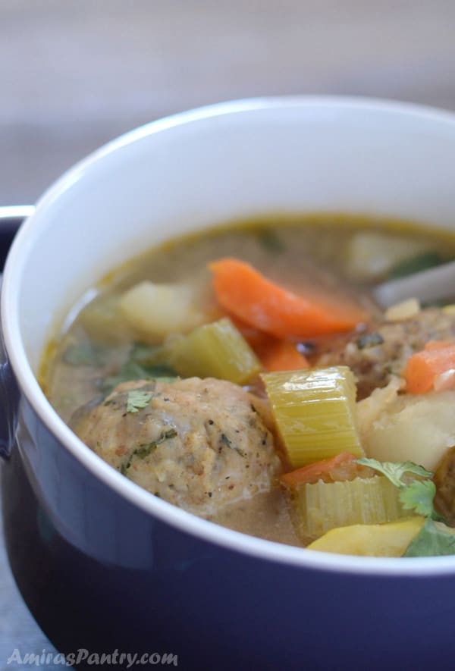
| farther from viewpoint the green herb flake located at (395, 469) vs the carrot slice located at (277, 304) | the carrot slice |
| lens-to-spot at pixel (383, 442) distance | 9.9in |
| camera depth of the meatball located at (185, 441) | 9.3in |
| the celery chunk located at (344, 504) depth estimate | 9.2in |
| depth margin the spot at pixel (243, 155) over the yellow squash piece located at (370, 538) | 3.9in |
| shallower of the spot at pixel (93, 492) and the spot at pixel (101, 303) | the spot at pixel (93, 492) |
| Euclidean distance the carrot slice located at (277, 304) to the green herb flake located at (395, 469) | 3.2in |
